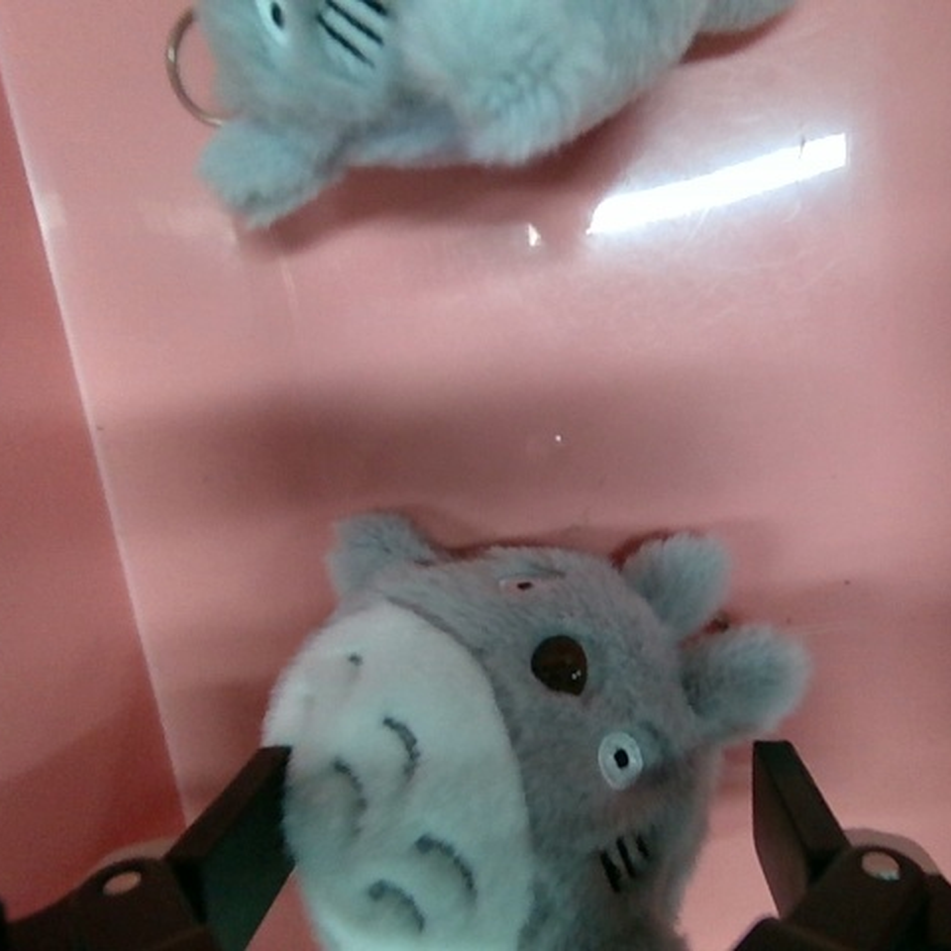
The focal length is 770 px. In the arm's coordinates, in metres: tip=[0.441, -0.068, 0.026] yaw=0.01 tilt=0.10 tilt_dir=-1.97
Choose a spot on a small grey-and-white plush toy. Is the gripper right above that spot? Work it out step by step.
Small grey-and-white plush toy: pixel (504, 722)
Going straight down, the gripper lands at: (526, 757)
Offset right in the picture ≈ 0.000 m
Offset up in the picture ≈ 0.027 m
Picture right, in the arm's axes = (cos(yaw), sin(yaw)) = (cos(0.01), sin(0.01)) = (1.000, 0.010)
Picture up, in the arm's axes = (-sin(yaw), cos(yaw)) = (-0.010, 1.000)
Move = offset right × picture right + offset up × picture up = 0.000 × (1.000, 0.010) + 0.027 × (-0.010, 1.000) = (0.000, 0.027) m
New position = tip + move = (0.441, -0.068) + (0.000, 0.027) = (0.441, -0.041) m
Distance to move = √(0.000² + 0.027²) = 0.027 m
Lined up (within 0.02 m)? 0.027 ≥ 0.02, so no
